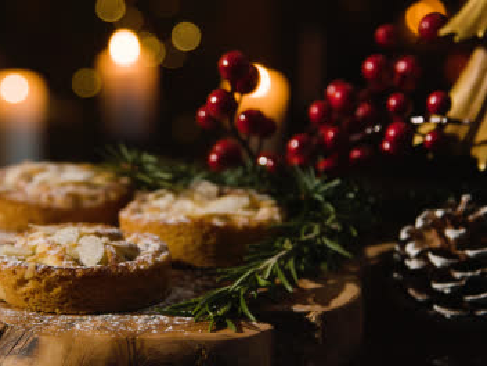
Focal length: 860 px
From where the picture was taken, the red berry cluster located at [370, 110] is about 39.7 centimeters away.
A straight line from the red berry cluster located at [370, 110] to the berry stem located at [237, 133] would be 6.2 centimeters long.
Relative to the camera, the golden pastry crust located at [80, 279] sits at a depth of 33.6 centimeters.
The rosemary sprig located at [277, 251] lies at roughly 37.3 centimeters from the camera.
